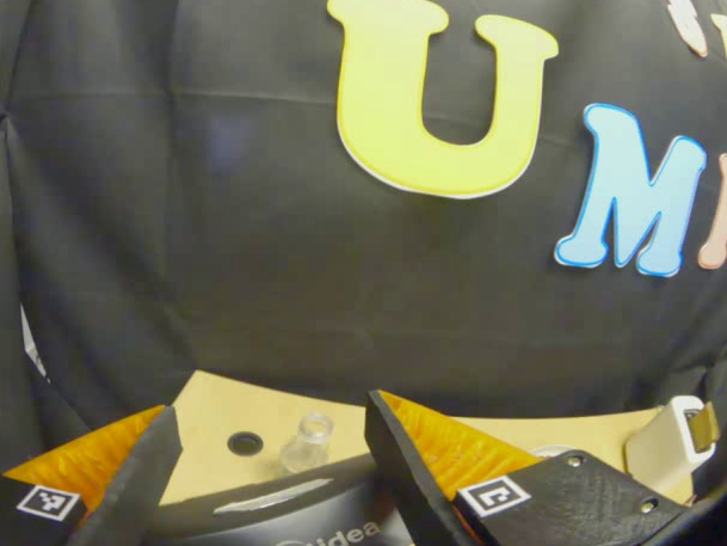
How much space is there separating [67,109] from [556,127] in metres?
0.799

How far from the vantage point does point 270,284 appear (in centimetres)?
61.7

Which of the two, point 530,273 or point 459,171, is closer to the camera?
point 459,171

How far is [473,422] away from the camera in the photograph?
2.342 feet

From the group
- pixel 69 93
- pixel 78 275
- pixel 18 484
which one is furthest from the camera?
pixel 78 275

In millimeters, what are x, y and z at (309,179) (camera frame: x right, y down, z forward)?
(-76, -156, 544)

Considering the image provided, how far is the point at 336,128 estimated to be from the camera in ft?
1.684

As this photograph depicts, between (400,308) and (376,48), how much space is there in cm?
46.0

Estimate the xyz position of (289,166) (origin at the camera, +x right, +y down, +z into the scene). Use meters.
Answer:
(-0.105, -0.178, 0.534)

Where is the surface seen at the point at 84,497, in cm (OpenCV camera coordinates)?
(-6.6, 7.1, 6.3)

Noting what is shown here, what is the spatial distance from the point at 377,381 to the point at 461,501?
64.1 centimetres

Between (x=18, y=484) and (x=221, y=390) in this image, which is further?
(x=221, y=390)

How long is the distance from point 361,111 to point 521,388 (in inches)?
26.22

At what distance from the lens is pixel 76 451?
0.084 m

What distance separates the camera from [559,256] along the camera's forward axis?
1.961ft

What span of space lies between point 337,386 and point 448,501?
648 mm

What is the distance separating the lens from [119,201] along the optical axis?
529 millimetres

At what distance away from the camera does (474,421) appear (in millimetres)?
716

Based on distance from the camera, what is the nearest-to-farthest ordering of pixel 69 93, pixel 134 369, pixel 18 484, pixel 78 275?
pixel 18 484 < pixel 69 93 < pixel 78 275 < pixel 134 369

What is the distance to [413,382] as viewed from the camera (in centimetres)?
69.9

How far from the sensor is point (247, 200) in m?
0.555

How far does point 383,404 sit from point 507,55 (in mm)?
570

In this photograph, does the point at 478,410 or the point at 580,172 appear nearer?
the point at 580,172
